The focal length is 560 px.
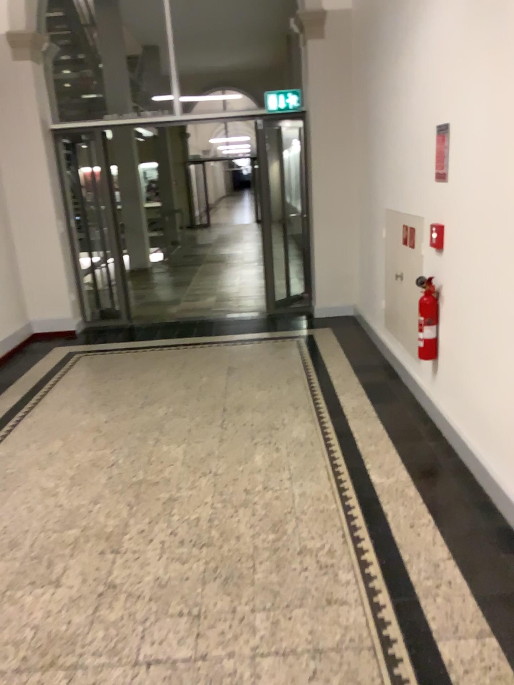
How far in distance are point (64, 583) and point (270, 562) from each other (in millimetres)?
843

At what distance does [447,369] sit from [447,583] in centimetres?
125

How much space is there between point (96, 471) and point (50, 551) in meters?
0.71

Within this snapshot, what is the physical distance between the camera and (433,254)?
10.6 feet

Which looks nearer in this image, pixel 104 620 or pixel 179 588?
pixel 104 620

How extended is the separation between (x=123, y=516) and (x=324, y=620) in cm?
114

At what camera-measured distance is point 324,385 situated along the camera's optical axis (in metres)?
4.25

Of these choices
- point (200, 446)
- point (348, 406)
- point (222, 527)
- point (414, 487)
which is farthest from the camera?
point (348, 406)

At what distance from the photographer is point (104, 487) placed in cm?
300

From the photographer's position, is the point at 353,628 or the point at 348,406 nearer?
the point at 353,628

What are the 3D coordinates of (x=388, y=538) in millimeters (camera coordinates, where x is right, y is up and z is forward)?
(572, -877, 2436)

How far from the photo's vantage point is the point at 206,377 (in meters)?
4.57

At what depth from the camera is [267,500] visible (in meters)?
2.78

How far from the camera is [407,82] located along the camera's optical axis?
356 cm

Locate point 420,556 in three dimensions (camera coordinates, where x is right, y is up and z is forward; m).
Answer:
(0.67, -0.91, 2.30)

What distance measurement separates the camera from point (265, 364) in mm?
4812

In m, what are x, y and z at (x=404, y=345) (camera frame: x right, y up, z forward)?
(1.04, -0.07, 3.95)

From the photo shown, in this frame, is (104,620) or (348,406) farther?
(348,406)

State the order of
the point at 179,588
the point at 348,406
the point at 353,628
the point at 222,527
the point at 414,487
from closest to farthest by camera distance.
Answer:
1. the point at 353,628
2. the point at 179,588
3. the point at 222,527
4. the point at 414,487
5. the point at 348,406

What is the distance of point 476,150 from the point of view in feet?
8.48

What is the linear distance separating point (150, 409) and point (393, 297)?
2005 mm

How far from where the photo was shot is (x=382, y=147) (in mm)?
4289

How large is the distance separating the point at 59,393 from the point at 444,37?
11.6 ft
